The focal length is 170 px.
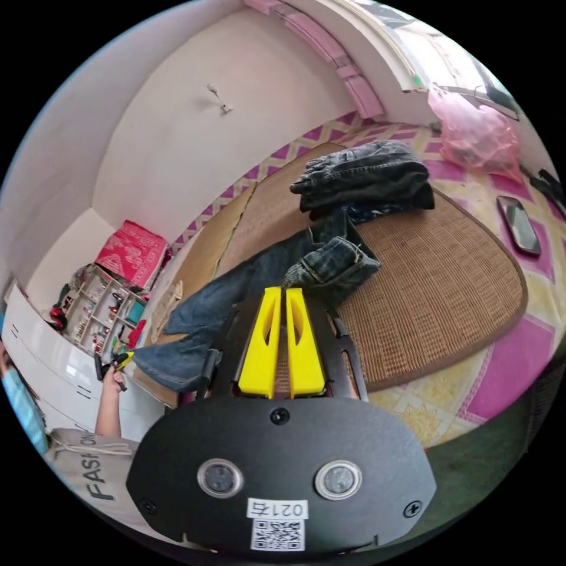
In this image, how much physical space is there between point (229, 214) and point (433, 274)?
1616 mm

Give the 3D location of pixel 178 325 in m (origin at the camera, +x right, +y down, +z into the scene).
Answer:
(-0.555, 0.184, 0.755)

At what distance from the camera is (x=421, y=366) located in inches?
7.68

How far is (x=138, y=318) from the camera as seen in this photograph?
6.684 ft

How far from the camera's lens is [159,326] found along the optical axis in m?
0.93

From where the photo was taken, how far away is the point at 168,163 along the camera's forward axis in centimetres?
143.9

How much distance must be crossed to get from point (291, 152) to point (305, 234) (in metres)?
1.55

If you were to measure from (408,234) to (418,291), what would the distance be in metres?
0.16

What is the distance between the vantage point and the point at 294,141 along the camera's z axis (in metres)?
1.32

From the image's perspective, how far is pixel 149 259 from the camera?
2.14m

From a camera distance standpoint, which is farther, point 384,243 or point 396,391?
point 384,243

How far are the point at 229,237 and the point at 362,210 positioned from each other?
86.6cm

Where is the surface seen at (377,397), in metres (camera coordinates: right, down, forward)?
(0.145, 0.172, 0.214)

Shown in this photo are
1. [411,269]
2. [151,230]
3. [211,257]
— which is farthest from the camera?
[151,230]

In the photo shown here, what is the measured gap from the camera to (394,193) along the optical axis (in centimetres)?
31.7

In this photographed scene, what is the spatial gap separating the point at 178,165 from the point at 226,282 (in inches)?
80.34

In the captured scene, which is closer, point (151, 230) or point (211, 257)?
point (211, 257)

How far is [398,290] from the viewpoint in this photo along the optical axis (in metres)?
0.28

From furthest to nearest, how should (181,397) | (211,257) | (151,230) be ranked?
(151,230) → (211,257) → (181,397)

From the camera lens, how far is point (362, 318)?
0.30 meters

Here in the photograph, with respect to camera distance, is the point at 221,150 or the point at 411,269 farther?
the point at 221,150

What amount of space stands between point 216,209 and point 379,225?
7.128 ft

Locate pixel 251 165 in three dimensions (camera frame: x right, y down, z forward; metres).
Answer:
(-0.391, -1.379, 1.557)
